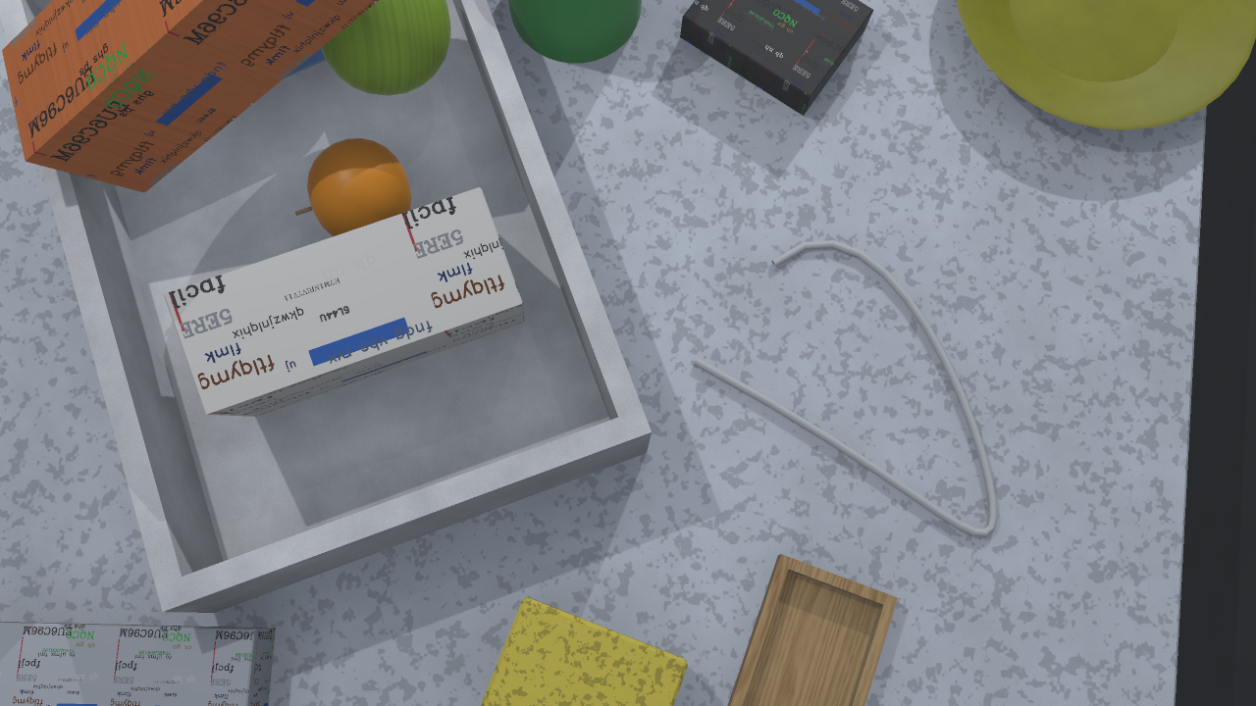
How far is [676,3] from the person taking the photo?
72.2 cm

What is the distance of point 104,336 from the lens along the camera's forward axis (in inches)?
23.13

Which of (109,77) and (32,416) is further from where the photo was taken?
(32,416)

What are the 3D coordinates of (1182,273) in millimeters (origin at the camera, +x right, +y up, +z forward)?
(340, 49, 686)

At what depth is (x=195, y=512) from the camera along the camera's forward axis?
61.5 centimetres

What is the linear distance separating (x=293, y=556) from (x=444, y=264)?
0.544ft

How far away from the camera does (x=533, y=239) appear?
68.0 centimetres

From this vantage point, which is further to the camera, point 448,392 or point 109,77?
point 448,392

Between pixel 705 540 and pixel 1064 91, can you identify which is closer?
pixel 705 540

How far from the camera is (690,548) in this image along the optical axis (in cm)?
64.1

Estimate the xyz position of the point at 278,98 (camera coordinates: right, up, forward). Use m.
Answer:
(-0.219, 0.159, 0.699)

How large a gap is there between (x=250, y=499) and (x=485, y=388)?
0.147 m

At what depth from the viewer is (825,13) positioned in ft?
2.272

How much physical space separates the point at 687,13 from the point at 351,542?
1.230ft

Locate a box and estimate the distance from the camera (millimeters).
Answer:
[778, 41], 687 millimeters

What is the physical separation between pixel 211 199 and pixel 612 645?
1.186ft

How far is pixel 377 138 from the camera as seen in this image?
0.693 m

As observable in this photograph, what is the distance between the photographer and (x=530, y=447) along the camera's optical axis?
650 millimetres
